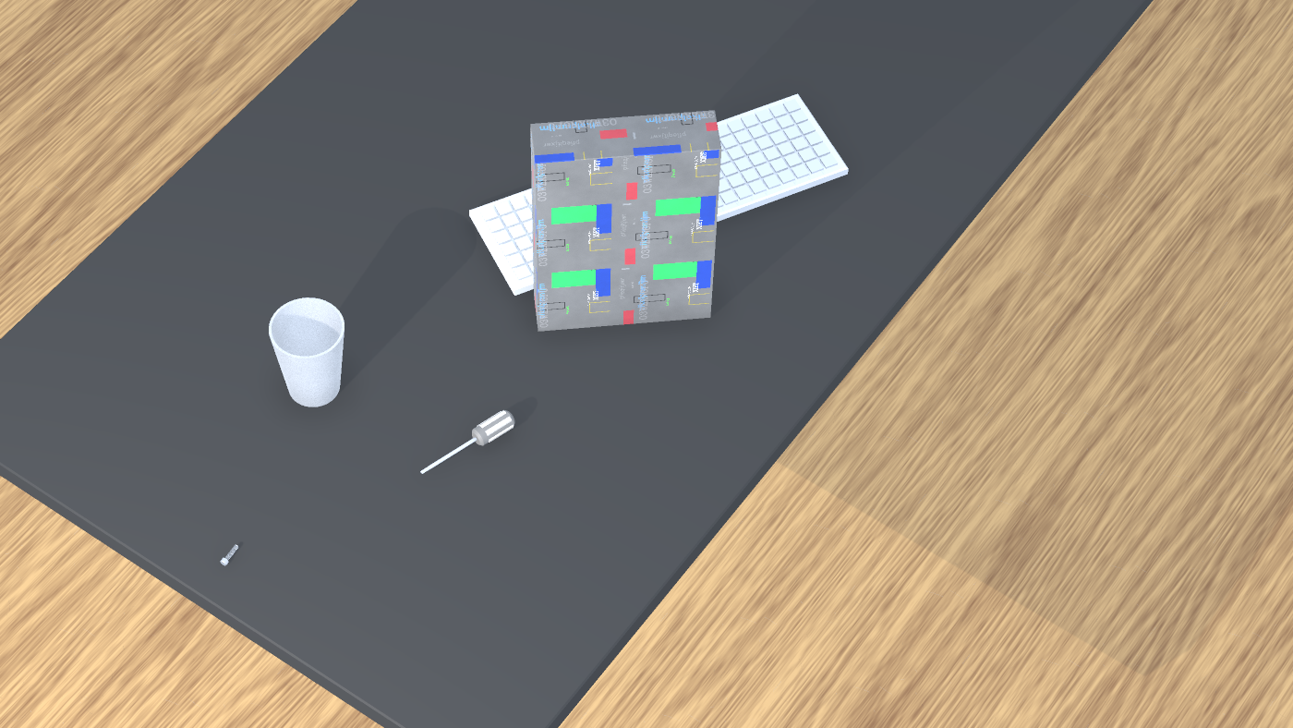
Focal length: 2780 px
By what amount is pixel (1047, 466) deeper than the cup at pixel (309, 349)? (Unit: centimeters) Round it. Write numbers in words.
Eighty-two centimetres.
What's the distance to the screwdriver at pixel (483, 433) from the camera position? (Unit: centimeters) Round it. Write numbers in words.
Three hundred six centimetres.
Does the box at pixel (624, 219) sit beyond the 480 centimetres mark from the camera? Reply YES or NO.
NO.
the depth at pixel (599, 205)? (Unit: centimeters) Round it. Write numbers in words.
Three hundred centimetres.
Which is the closer of the two, pixel (673, 161) or pixel (1118, 234)?
Pixel (673, 161).
i need the depth for pixel (554, 75)
(Unit: centimeters) Round it. Write numbers in words.
Three hundred forty centimetres.
Next, the distance between the screwdriver at pixel (483, 433) and pixel (554, 75). (Unit: centimeters) Round it. Write numbers in words.
Fifty-five centimetres.
